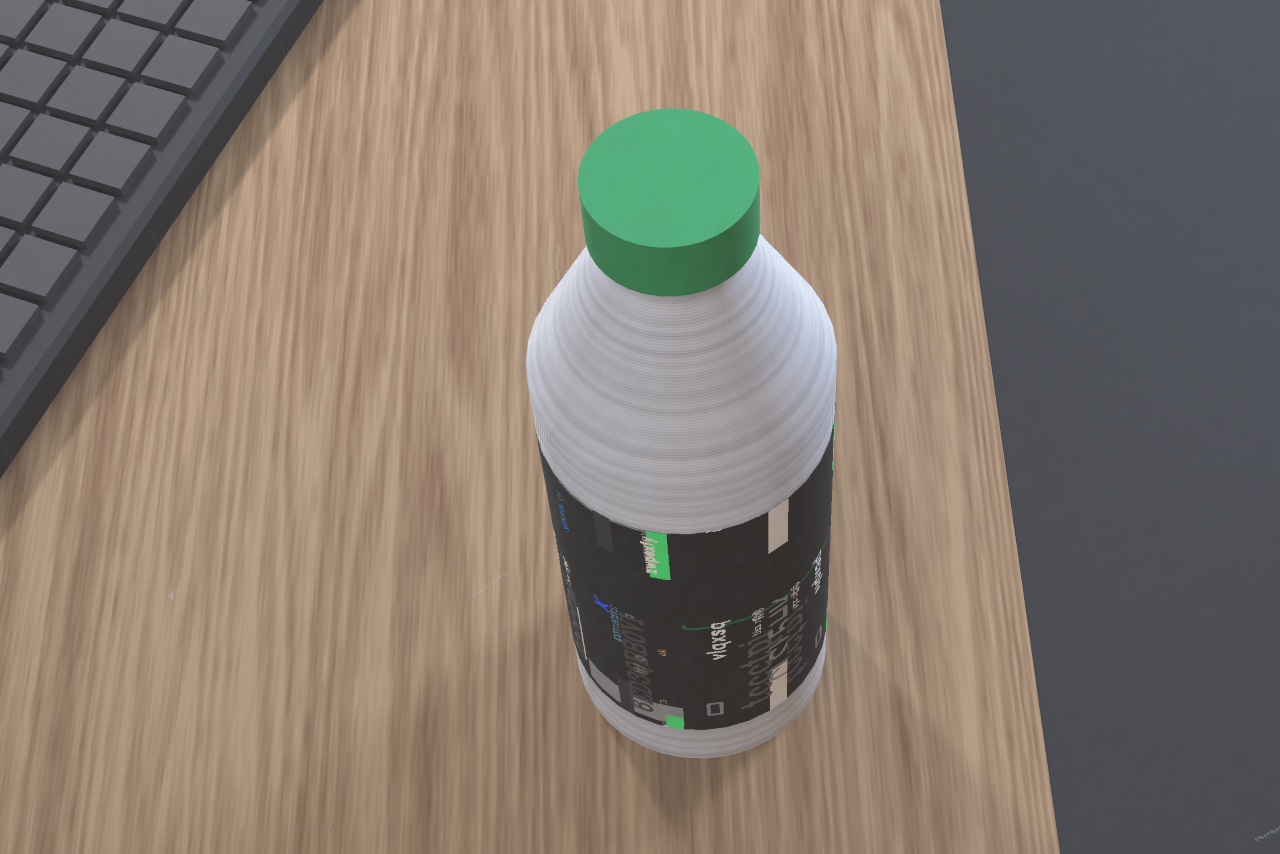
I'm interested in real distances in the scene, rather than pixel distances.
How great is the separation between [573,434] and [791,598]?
0.071m

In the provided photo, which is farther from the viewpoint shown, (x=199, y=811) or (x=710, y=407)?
(x=199, y=811)

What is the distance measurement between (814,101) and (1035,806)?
0.213m

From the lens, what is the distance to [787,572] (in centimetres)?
40.0

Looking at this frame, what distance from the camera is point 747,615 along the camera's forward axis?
405mm

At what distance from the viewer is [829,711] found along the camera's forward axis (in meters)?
0.461

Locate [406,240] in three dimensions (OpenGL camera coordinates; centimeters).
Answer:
(-6.3, 5.0, -54.5)

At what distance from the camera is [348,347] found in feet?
1.726

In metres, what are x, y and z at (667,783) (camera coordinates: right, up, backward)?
(0.006, -0.080, -0.454)

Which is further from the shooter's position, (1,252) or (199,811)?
(1,252)

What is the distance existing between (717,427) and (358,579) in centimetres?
15.9

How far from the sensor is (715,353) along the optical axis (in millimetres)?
348

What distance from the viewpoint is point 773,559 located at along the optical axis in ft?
1.286

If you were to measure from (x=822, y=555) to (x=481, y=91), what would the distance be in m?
0.214

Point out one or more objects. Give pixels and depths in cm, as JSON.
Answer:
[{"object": "bottle", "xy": [687, 443], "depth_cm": 35.6}]

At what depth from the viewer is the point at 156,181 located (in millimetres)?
543

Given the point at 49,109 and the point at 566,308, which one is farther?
the point at 49,109

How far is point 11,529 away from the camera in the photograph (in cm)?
50.1
